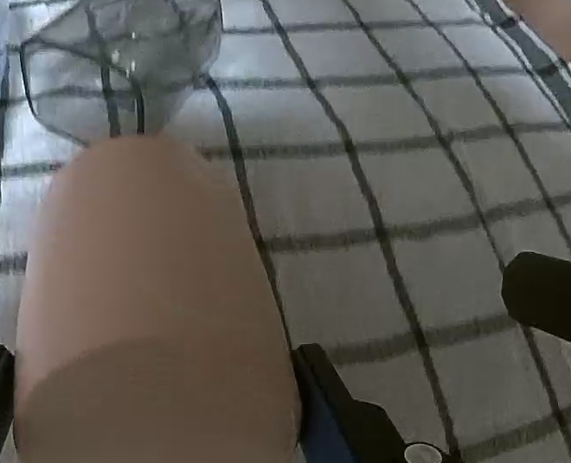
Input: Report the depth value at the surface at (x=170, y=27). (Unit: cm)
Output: It's about 22.7 cm away.
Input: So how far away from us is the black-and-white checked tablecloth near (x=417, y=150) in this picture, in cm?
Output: 27.5 cm.
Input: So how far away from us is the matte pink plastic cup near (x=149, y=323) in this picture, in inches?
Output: The matte pink plastic cup near (x=149, y=323) sits about 3.9 in away.
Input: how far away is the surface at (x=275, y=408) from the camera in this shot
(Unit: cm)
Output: Looks like 10.2 cm.
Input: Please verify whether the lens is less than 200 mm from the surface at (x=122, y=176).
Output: Yes
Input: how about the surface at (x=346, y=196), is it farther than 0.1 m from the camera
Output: Yes
